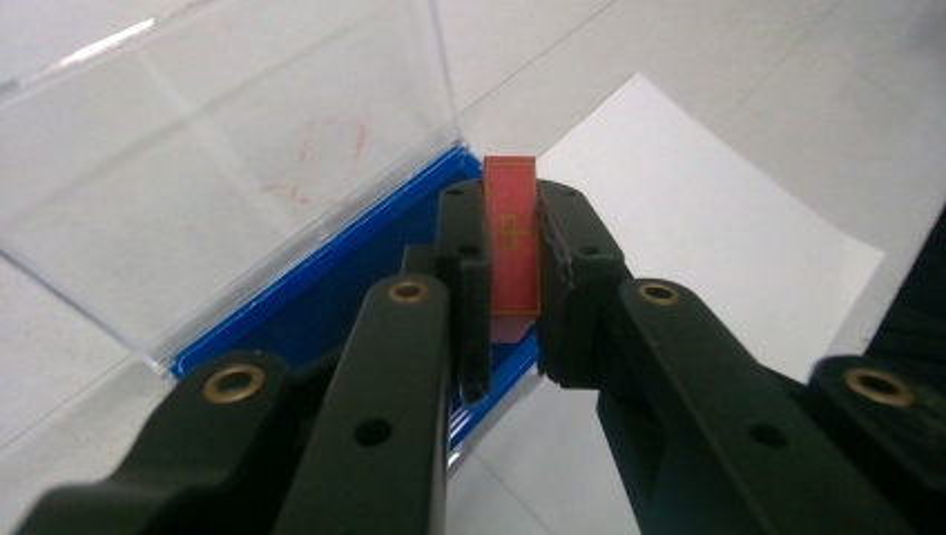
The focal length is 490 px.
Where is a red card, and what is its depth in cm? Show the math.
Location: (509, 230)
Opposite edges: (508, 156), (515, 341)
Size in pixels = sqrt((515 - 508)^2 + (341 - 156)^2) = 185 px
Real size: about 4.4 cm
Depth = focal length * real size / size in pixels = 490 * 4.4 / 185 = 11.7 cm
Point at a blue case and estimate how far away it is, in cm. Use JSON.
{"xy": [338, 277], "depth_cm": 17.3}
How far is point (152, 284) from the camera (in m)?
0.177
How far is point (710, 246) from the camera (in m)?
0.215
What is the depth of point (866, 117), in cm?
26.3
